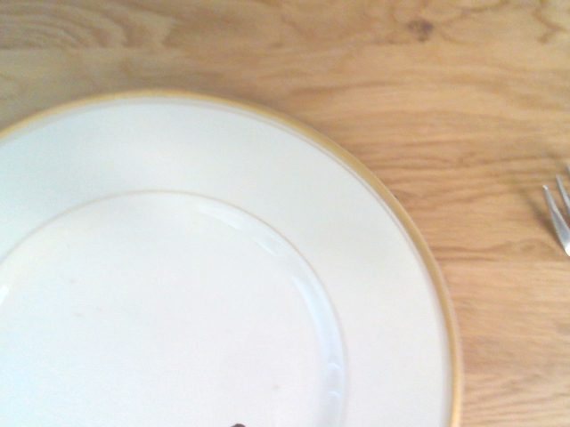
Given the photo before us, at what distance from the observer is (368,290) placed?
0.227 metres

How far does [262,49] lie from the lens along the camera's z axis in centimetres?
23.2

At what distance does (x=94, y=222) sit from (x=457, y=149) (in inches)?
6.46

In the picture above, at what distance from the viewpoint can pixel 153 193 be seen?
0.775 ft

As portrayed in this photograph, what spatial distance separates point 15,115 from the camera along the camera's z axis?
235 mm

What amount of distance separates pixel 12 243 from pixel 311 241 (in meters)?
0.129

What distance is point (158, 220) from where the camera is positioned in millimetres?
239

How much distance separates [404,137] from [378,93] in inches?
0.90

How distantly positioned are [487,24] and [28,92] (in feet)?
0.654

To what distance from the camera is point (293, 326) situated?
235 mm

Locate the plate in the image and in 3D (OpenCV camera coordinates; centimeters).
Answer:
(206, 294), at (-3.5, 3.8, 23.7)

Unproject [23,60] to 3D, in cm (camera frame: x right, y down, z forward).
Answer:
(-11.3, -6.4, 23.5)

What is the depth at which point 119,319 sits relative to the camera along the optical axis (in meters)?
0.238

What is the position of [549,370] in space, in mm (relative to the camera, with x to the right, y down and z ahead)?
(113, 70, 234)

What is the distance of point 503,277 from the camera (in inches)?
9.36
